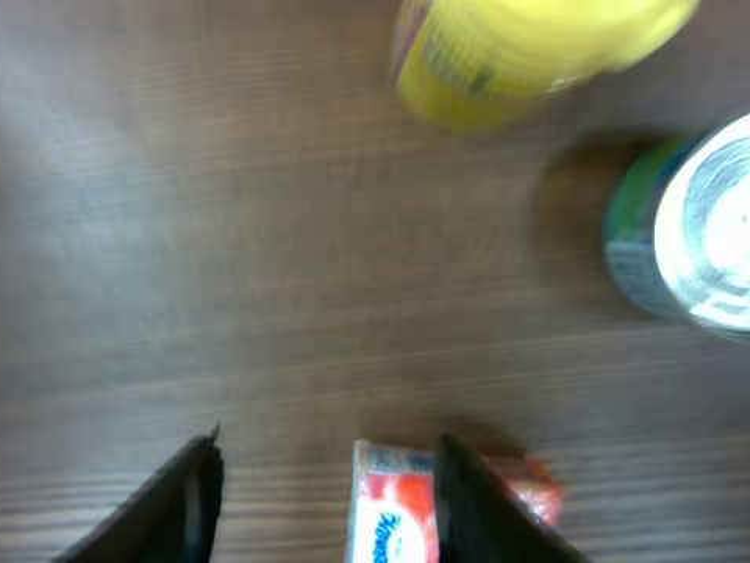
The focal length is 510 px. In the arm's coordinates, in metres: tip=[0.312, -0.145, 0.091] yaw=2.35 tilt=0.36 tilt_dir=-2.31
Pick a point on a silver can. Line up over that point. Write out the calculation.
Silver can: at (735, 265)
Going straight down, the gripper lands at: (330, 343)
Gap right in the image ≈ 0.130 m
Gap up in the image ≈ 0.035 m
Image right, in the arm's axes = (cos(yaw), sin(yaw)) = (cos(2.35), sin(2.35)) = (-0.703, 0.711)
Image up, in the arm's axes = (-sin(yaw), cos(yaw)) = (-0.711, -0.703)
Move = gap right · image right + gap up · image up = 0.130 · (-0.703, 0.711) + 0.035 · (-0.711, -0.703) = (-0.116, 0.068) m
Goal = tip + move = (0.312, -0.145) + (-0.116, 0.068) = (0.196, -0.077) m
Length of the move = √((-0.116)² + 0.068²) = 0.134 m
Lined up already (within 0.02 m)? 0.134 ≥ 0.02, so no
